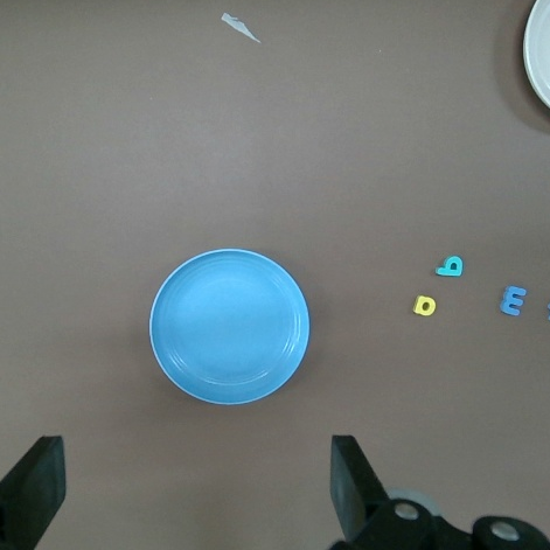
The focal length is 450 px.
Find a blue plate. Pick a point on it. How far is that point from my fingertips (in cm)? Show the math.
Where the fingertips would meet: at (199, 445), depth ≈ 16.4 cm
Blue plate: at (230, 321), depth ≈ 57.7 cm
Forward = object depth - fingertip depth = 57.7 - 16.4 = 41.3 cm
Right of the fingertips ≈ 1.4 cm
Down from the fingertips ≈ -0.3 cm
Total distance = √(forward² + right² + down²) = √(41.3² + 1.4² + (-0.3)²) = 41.3 cm
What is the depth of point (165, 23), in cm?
53.6
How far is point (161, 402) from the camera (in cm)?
59.5
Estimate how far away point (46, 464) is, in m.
0.135
